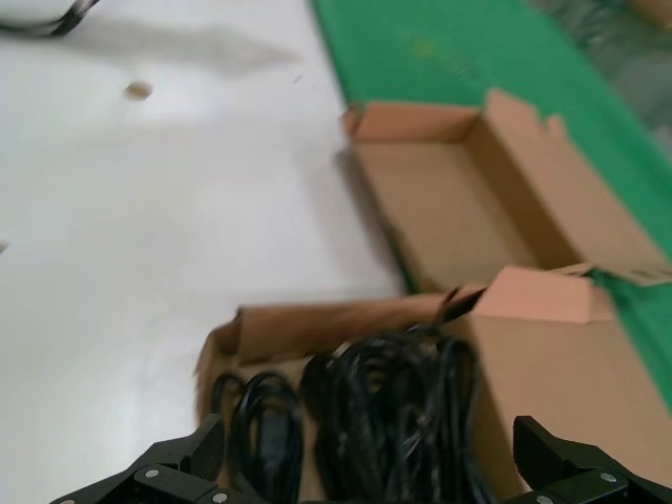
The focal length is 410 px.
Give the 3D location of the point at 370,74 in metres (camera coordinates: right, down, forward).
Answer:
(0.047, -0.265, 0.601)

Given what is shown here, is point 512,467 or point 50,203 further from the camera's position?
point 50,203

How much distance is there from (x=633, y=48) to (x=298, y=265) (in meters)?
4.065

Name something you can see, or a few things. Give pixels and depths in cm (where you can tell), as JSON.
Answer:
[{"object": "full box", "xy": [315, 319], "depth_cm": 31.5}, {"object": "cords", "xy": [389, 410]}]

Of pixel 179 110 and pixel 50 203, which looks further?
pixel 179 110

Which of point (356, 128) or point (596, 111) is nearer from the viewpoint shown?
point (356, 128)

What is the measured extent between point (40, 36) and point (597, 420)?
2.368ft

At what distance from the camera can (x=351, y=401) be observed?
0.953 ft

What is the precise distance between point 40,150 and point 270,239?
23.7 centimetres

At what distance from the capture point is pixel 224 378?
11.13 inches

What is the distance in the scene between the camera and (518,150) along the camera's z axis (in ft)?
1.709

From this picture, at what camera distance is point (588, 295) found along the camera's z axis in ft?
1.394

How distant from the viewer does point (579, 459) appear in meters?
0.111

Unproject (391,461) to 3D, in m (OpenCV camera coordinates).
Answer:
(0.036, 0.139, 0.275)

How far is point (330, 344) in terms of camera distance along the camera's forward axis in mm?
342

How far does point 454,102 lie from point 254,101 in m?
0.308

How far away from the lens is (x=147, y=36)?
523 millimetres

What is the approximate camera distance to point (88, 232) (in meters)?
0.358
